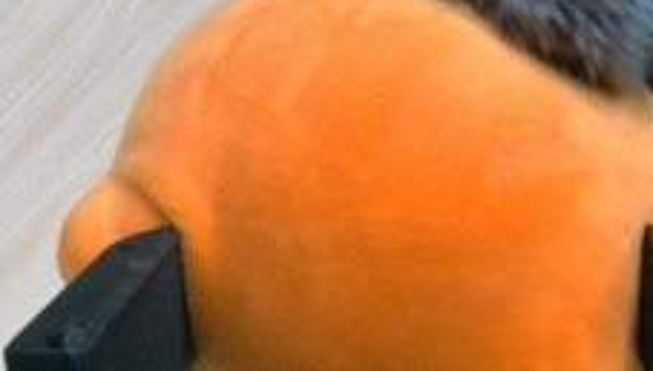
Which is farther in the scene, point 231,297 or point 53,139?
point 53,139

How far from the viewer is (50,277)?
20.3cm

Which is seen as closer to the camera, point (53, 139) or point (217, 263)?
point (217, 263)

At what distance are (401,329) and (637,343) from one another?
3.4cm

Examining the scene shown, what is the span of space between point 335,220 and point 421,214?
1.2 centimetres

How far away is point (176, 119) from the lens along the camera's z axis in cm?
9.6

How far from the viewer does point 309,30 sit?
0.091 metres

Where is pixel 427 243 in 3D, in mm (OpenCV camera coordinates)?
(13, 8, 81)

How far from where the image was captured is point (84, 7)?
291 millimetres

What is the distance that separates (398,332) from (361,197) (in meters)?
0.019

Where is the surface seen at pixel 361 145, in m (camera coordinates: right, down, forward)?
(0.005, -0.005, 0.084)

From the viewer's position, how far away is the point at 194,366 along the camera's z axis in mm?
98

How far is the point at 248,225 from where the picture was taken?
0.089 meters

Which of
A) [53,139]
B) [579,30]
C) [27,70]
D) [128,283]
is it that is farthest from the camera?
[27,70]

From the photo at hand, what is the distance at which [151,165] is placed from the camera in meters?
0.097

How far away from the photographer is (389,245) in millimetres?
82

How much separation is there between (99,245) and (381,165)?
0.046 m

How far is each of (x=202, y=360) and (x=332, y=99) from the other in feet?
0.148

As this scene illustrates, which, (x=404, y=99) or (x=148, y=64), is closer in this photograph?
(x=404, y=99)

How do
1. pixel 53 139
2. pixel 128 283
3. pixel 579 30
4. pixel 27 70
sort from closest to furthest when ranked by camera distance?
pixel 128 283 → pixel 579 30 → pixel 53 139 → pixel 27 70

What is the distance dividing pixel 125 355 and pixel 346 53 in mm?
49

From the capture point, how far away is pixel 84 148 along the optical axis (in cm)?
23.8

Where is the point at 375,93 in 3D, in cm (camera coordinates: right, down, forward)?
(0.7, -1.2, 8.5)
